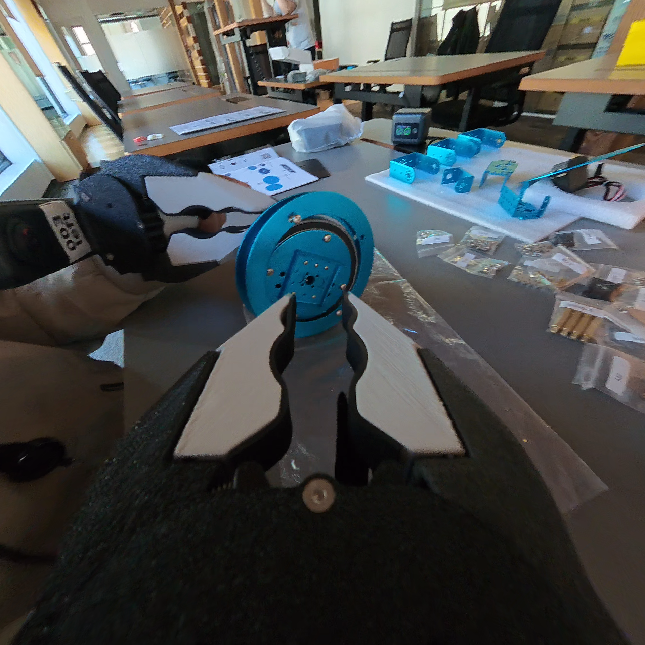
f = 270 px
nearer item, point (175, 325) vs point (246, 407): point (246, 407)
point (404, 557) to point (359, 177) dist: 57.0 cm
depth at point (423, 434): 6.7 cm
